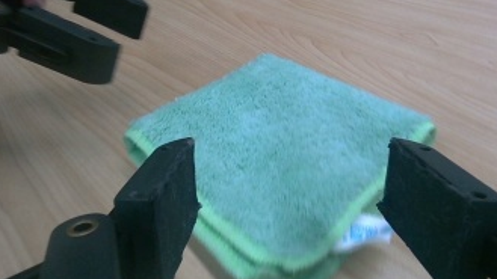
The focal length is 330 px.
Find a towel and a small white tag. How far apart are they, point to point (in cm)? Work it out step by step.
Towel: at (292, 131), depth ≈ 17.7 cm
Small white tag: at (370, 229), depth ≈ 13.7 cm
Difference across the image ≈ 5.1 cm
Depth difference = 17.7 - 13.7 = 4.0 cm
Straight-line distance = sqrt(difference across the image^2 + depth difference^2) = sqrt(5.1^2 + 4.0^2) = 6.5 cm
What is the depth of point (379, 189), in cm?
14.7
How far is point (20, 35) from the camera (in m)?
0.14
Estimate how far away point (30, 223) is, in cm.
17.9
